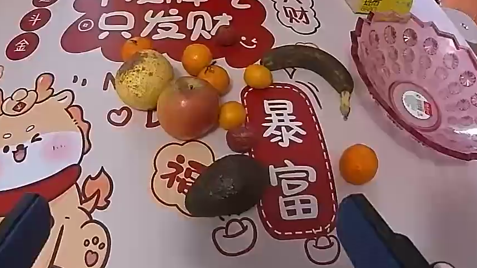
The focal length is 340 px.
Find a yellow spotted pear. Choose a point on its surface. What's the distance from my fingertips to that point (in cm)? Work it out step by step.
Where the fingertips would meet: at (188, 189), depth: about 13.1 cm
Yellow spotted pear: at (145, 79), depth: about 37.5 cm
Forward = object depth - fingertip depth = 37.5 - 13.1 = 24.4 cm
Right of the fingertips: about -4.9 cm
Down from the fingertips: about -5.8 cm
Straight-line distance = sqrt(forward^2 + right^2 + down^2) = sqrt(24.4^2 + (-4.9)^2 + (-5.8)^2) = 25.6 cm
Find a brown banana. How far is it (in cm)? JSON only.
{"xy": [314, 68], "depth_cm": 45.6}
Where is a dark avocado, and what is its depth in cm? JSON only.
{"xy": [228, 186], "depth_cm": 30.4}
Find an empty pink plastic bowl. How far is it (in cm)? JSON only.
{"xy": [431, 90], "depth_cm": 44.6}
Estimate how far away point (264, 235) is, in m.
0.32
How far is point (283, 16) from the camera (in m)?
0.55
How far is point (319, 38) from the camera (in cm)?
51.6
